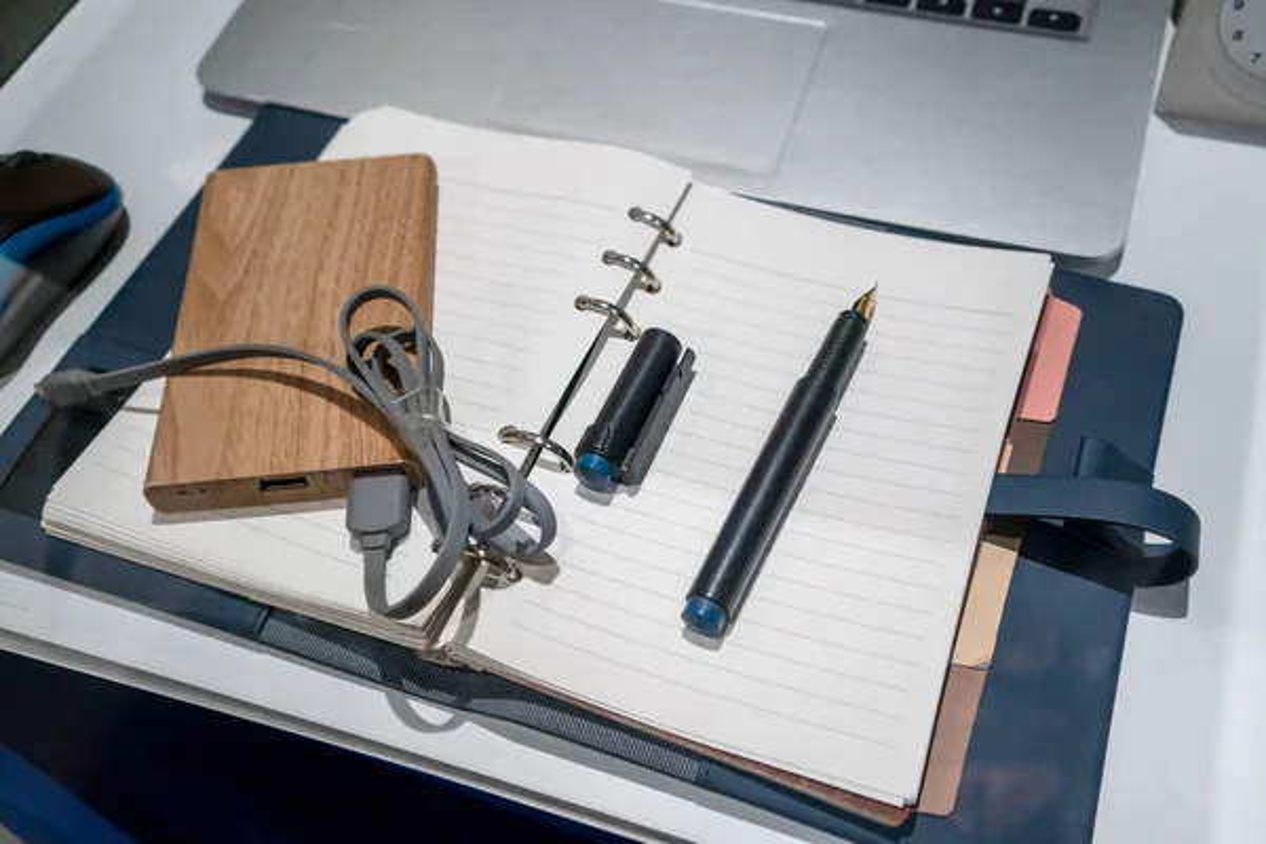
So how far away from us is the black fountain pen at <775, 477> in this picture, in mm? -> Maybe 569 mm.
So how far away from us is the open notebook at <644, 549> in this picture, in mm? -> Maybe 573 mm.
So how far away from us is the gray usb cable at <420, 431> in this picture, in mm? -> Maybe 573 mm.
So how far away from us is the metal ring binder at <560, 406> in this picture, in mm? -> Maybe 597 mm.
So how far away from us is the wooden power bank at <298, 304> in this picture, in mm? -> Maybe 617 mm.
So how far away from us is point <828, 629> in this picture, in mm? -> Maybe 555 mm.
